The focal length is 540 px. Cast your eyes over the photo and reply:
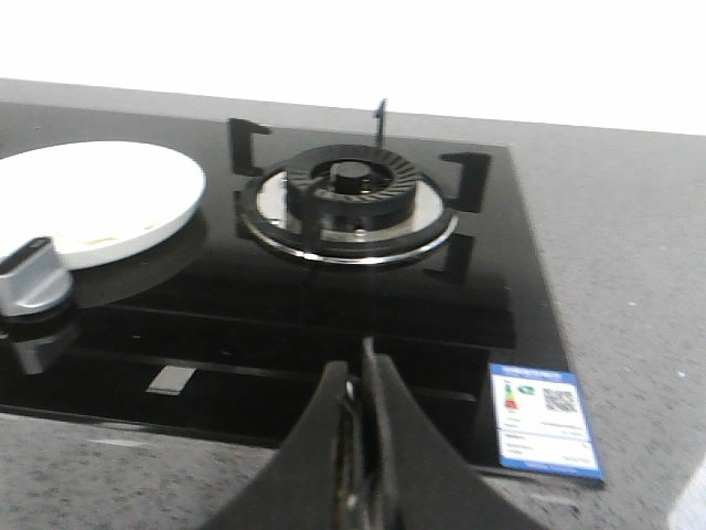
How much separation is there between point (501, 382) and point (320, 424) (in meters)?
0.231

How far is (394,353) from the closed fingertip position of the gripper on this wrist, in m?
0.197

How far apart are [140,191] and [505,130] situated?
1.355 feet

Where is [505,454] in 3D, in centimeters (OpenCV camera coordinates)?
(7.3, 9.5, 25.7)

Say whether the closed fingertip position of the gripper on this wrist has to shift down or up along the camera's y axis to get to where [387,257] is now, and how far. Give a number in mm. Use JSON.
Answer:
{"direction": "up", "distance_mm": 28}

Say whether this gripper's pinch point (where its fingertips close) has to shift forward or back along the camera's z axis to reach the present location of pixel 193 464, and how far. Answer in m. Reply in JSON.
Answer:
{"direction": "forward", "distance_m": 0.136}

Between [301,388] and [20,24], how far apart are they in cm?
66.5

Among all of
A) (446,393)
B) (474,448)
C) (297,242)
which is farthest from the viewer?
(297,242)

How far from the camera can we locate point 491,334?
1.079 ft

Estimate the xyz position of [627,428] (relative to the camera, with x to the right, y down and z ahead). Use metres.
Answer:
(0.143, 0.091, 0.283)

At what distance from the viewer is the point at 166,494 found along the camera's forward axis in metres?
0.239

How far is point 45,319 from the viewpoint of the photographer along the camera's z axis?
12.68 inches

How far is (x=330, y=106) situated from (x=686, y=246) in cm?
42.8

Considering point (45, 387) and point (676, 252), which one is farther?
point (676, 252)

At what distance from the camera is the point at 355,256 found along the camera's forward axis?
384 mm

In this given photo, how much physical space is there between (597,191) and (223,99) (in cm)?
44.9

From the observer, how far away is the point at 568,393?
290mm

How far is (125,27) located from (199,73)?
0.100m

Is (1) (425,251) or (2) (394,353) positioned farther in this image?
(1) (425,251)

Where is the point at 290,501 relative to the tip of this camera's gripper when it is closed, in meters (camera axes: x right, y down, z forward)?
(-0.010, -0.002, -0.050)

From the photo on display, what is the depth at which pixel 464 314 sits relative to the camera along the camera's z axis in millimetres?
343

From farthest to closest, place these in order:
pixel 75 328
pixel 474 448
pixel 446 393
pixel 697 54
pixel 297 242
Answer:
pixel 697 54 → pixel 297 242 → pixel 75 328 → pixel 446 393 → pixel 474 448

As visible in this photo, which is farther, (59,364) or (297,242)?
(297,242)

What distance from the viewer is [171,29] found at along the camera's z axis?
673 mm

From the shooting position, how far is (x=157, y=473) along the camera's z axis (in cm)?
24.8

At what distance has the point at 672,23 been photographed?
0.612 meters

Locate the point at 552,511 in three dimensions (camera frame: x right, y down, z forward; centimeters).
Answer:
(8.9, 11.4, 24.2)
